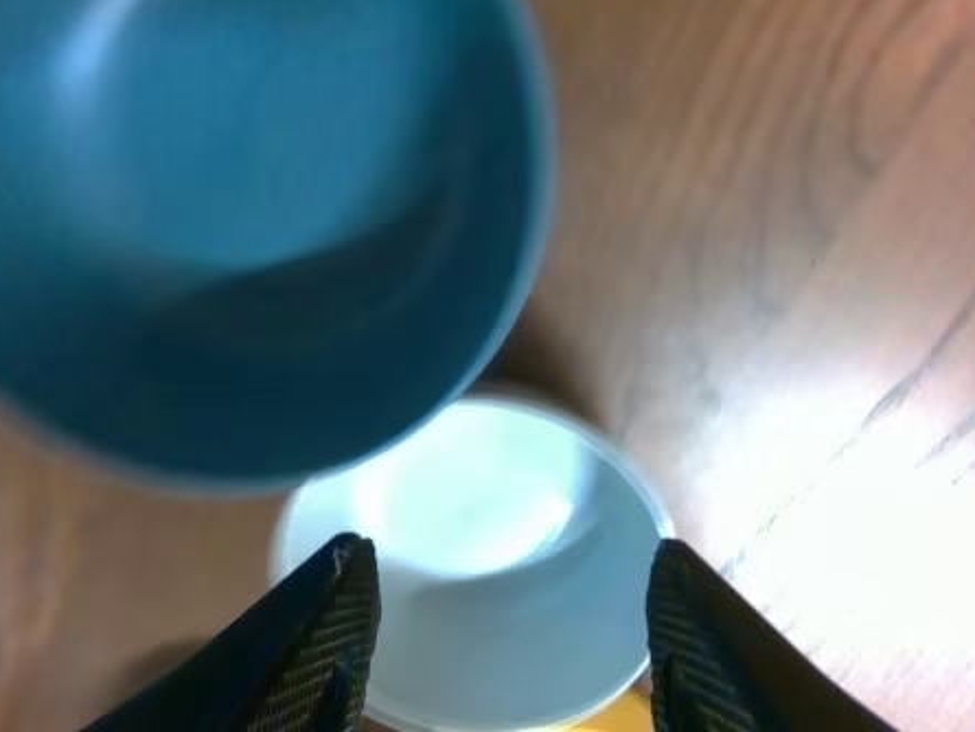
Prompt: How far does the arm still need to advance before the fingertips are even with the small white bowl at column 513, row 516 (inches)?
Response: Looks like 5.3 inches.

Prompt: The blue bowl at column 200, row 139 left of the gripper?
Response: Yes

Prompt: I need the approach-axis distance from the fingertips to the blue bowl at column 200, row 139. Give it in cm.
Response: 15.3 centimetres ahead.

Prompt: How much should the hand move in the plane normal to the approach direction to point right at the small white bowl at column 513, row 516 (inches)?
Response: It's 0.1 inches to the right and 3.7 inches down in the gripper's frame.

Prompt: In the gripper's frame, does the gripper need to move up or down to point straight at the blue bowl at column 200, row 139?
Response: In gripper coordinates, pointing straight at the blue bowl at column 200, row 139 requires the gripper to move up.

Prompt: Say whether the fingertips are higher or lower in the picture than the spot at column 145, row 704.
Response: In the picture, the fingertips appear higher than the spot at column 145, row 704.

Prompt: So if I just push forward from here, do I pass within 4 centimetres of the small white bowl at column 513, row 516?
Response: No

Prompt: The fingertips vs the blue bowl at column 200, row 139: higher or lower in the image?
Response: In the image, the fingertips appear lower than the blue bowl at column 200, row 139.

